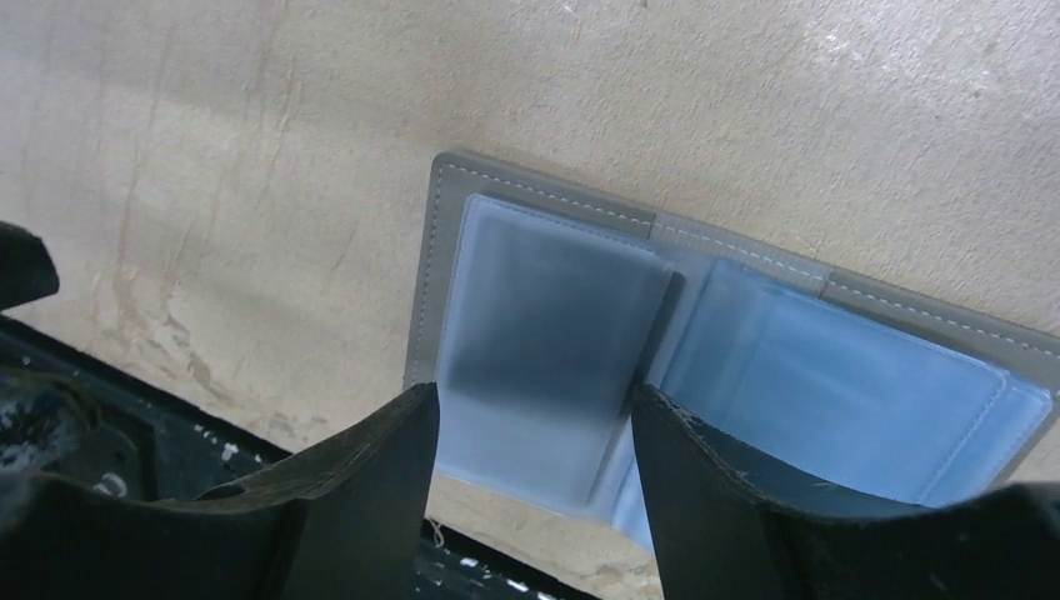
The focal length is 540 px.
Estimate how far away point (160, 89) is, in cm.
16.7
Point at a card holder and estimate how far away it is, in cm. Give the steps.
Pixel: (558, 288)
Edge pixels: (442, 337), (632, 378)
Span in pixels = √((632 − 442)² + (378 − 337)²) = 194 px
Actual span ≈ 5.4 cm
Depth = focal length × actual span ÷ span in pixels = 540 × 5.4 ÷ 194 = 15.0 cm
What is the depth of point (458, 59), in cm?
13.7
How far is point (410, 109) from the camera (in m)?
0.14
